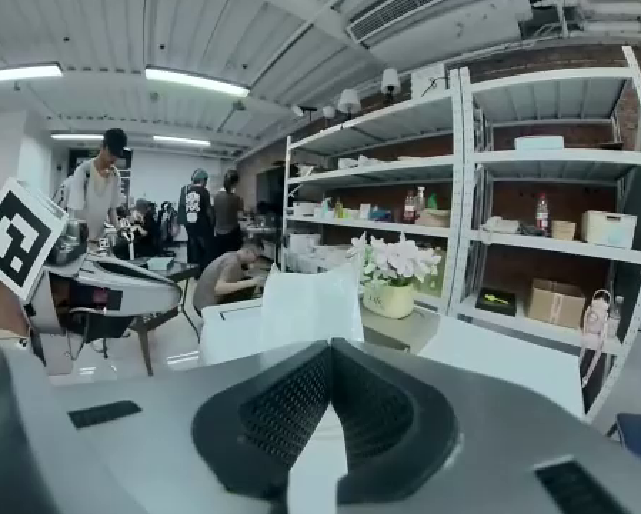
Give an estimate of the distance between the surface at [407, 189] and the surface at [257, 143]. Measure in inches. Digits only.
162.5

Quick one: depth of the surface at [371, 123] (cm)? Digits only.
155.0

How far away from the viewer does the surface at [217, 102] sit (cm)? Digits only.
293.9

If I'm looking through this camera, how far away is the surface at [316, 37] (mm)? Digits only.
1559

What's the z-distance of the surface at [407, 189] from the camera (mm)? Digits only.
1919

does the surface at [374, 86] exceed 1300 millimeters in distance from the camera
yes

